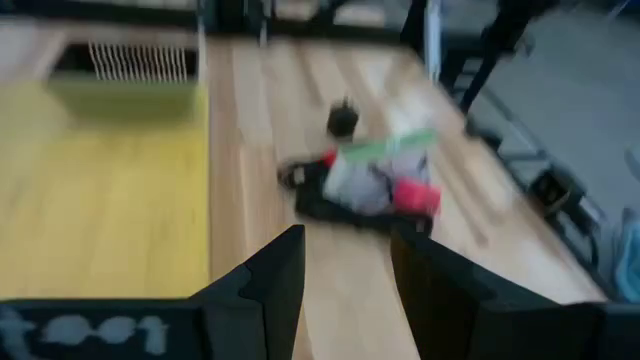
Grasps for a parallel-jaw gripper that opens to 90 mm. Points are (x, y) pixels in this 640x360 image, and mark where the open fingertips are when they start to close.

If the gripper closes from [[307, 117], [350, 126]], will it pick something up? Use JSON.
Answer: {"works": false, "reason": "finger_hits_object"}

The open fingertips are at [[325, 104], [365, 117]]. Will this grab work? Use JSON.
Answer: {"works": false, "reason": "misses"}

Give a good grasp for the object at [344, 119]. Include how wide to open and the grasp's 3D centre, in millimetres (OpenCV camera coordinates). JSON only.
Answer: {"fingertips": [[320, 119], [362, 130]], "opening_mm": 60, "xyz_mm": [26, -79, 440]}

